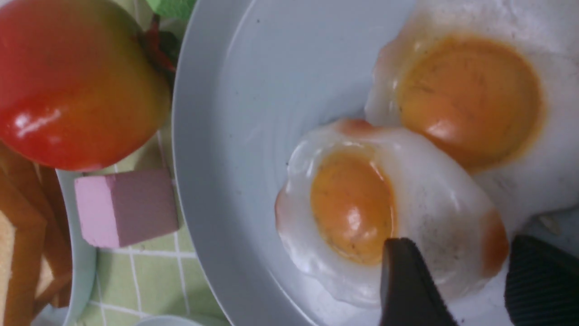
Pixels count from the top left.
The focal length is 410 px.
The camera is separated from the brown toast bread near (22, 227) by 23.9 cm.
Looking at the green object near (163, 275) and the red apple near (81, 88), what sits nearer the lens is the red apple.
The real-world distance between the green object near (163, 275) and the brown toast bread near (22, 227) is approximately 8.5 cm.
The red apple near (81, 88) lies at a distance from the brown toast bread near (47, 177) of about 15.3 cm.
